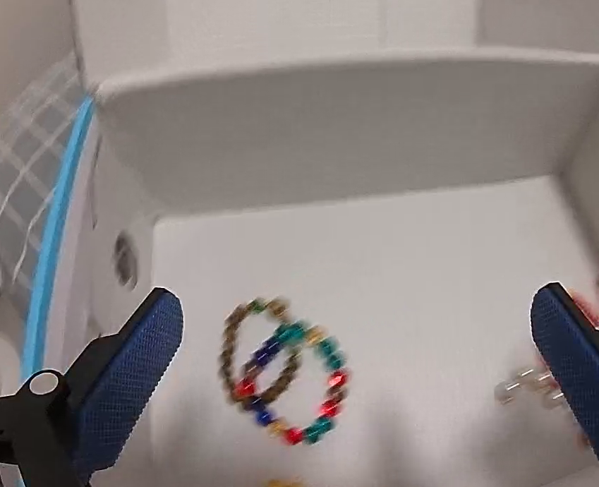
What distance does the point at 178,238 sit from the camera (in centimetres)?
29.9

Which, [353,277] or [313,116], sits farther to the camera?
[353,277]

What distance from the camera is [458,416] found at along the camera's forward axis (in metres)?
0.227

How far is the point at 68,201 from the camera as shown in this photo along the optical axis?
178mm

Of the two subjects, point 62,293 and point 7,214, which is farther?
point 7,214

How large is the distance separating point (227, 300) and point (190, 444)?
0.311ft

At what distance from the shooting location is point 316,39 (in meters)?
0.408

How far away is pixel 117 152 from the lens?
24.2 centimetres

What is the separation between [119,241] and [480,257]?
0.232 metres

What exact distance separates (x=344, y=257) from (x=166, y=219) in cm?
13.1

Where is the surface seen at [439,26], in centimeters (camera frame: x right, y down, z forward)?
(14.9, -23.2, 40.8)

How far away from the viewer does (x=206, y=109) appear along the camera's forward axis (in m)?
0.228

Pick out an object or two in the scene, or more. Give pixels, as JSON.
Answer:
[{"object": "multicolor bead bracelet", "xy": [299, 382]}]

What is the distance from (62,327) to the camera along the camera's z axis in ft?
0.521

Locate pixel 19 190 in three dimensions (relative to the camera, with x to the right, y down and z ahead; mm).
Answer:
(-254, -36, 331)

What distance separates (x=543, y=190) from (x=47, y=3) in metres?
0.899

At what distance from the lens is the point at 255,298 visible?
27.4cm

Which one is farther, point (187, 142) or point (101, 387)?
point (187, 142)
